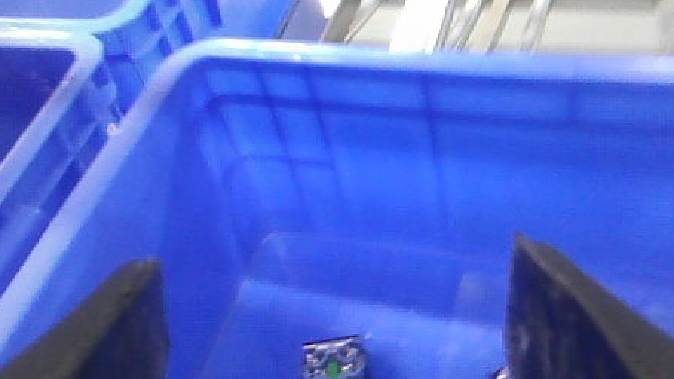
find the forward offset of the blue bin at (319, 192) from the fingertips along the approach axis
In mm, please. 312 millimetres
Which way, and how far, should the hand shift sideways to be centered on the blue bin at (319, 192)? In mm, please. left by 6 millimetres
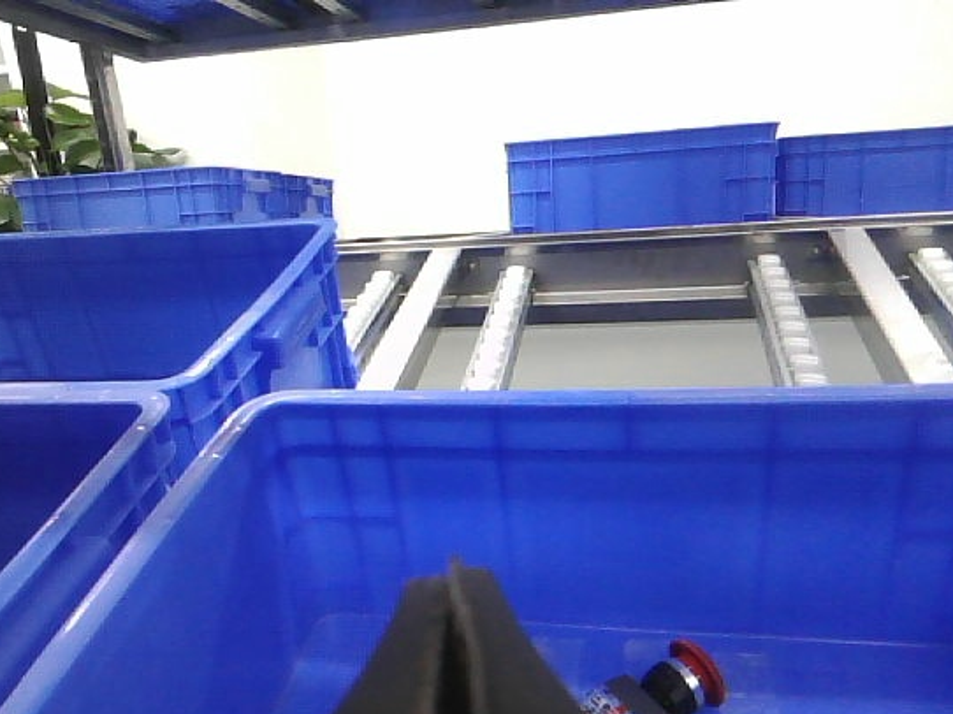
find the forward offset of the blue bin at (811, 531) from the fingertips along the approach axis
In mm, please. 312 millimetres
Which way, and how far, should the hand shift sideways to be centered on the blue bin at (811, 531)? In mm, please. right by 195 millimetres
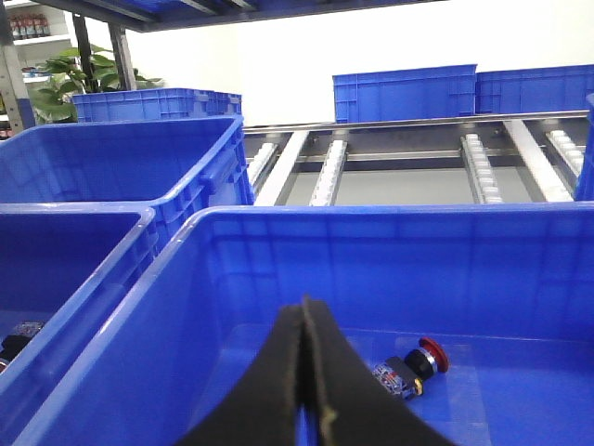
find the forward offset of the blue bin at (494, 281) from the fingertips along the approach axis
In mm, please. 312 millimetres
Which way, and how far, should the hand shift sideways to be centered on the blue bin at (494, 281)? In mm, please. right by 195 millimetres
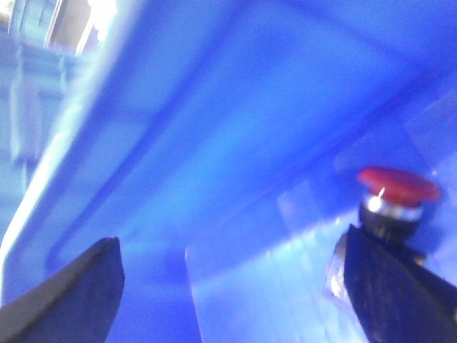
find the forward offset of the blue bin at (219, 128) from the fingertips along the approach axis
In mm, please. 80 millimetres
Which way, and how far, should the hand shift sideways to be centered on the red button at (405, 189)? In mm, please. right by 83 millimetres
